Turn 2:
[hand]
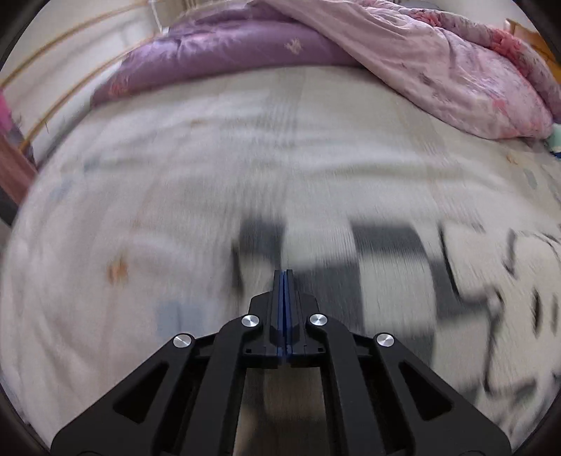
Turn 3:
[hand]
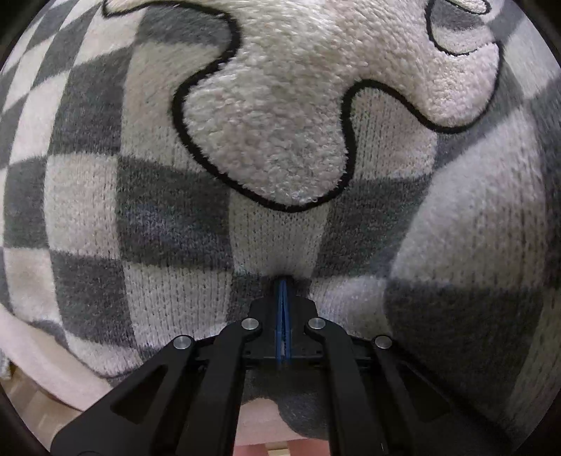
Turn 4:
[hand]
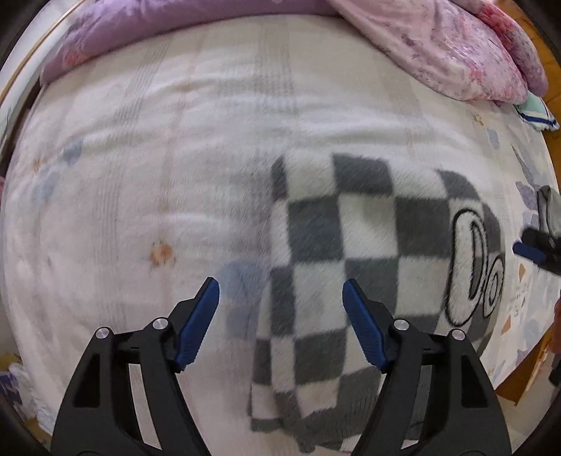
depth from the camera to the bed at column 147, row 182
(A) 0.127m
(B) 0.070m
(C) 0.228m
C
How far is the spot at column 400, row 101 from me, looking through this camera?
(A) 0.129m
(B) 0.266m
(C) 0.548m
B
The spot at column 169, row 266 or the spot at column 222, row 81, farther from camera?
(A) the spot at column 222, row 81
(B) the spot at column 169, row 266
A
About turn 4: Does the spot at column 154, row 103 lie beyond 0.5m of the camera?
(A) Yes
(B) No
B
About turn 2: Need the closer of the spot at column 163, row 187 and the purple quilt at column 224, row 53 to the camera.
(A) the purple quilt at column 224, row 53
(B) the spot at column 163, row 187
B
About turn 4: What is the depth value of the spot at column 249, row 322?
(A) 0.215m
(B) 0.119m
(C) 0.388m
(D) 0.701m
A
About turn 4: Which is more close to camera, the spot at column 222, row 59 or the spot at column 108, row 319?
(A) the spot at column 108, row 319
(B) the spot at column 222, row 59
A
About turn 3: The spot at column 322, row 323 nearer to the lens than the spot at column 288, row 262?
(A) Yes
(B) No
A
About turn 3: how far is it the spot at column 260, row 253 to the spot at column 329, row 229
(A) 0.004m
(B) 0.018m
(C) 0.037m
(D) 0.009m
C
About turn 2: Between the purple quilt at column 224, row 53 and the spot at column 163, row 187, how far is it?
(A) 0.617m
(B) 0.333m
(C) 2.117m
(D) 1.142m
B
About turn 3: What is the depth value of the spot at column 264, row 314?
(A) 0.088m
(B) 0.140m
A
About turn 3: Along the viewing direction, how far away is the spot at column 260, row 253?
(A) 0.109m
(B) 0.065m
A
